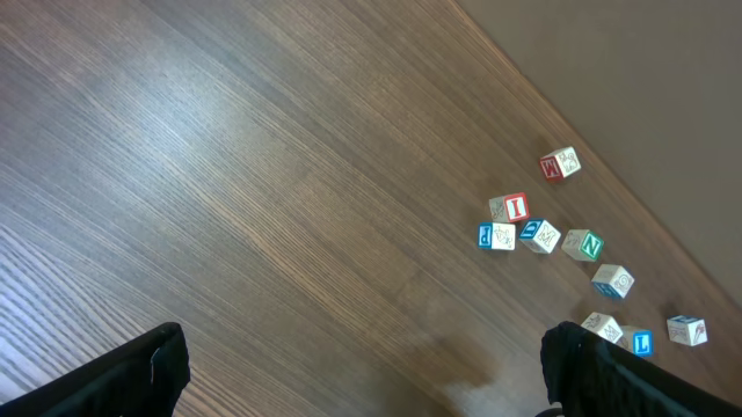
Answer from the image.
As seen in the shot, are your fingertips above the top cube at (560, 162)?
no
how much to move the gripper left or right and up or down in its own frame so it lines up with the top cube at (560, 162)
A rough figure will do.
right by 231 millimetres and down by 79 millimetres
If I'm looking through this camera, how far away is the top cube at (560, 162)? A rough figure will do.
~459 millimetres
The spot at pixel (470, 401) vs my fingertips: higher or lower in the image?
lower
